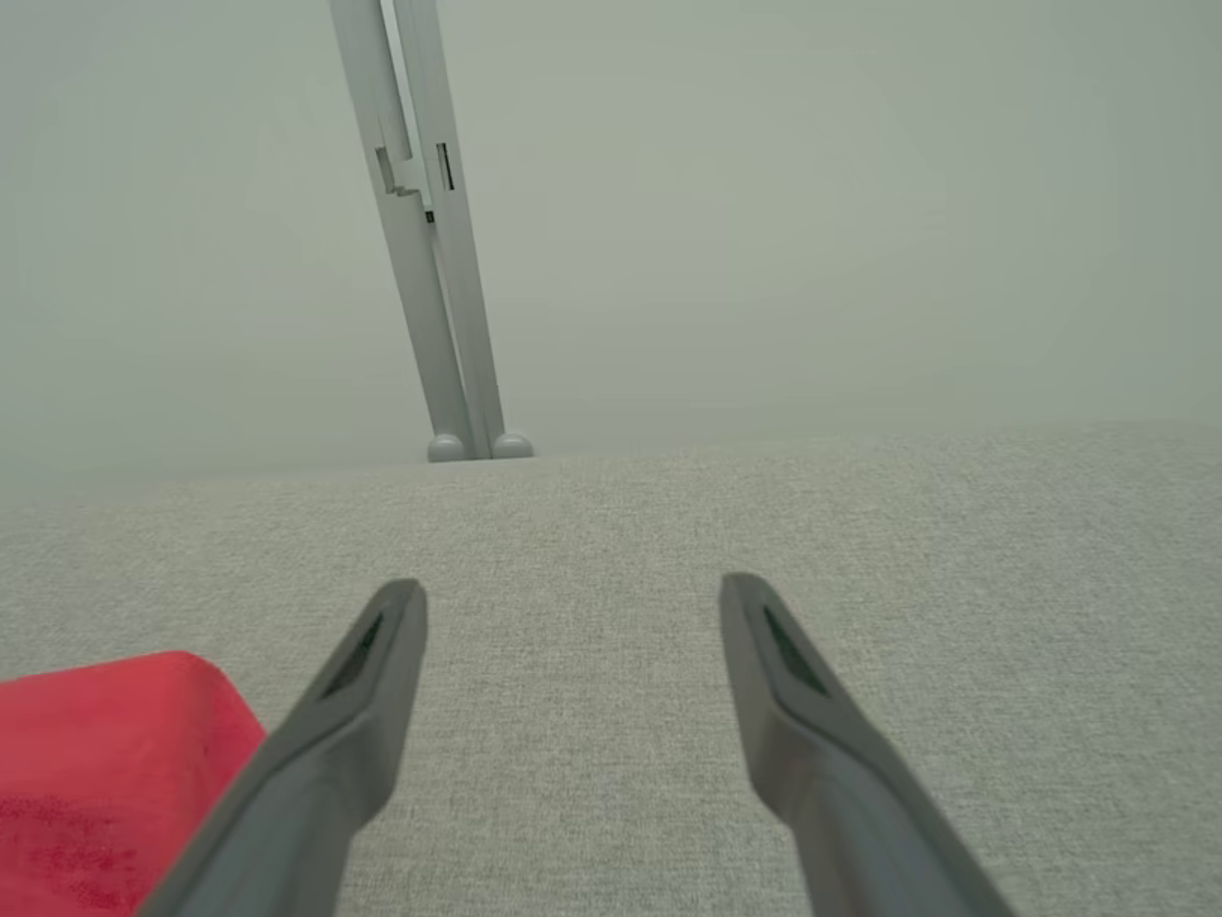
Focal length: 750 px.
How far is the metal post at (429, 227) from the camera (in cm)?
67.2
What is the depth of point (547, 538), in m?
0.350
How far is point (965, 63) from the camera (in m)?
0.522
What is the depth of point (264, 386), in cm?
73.4
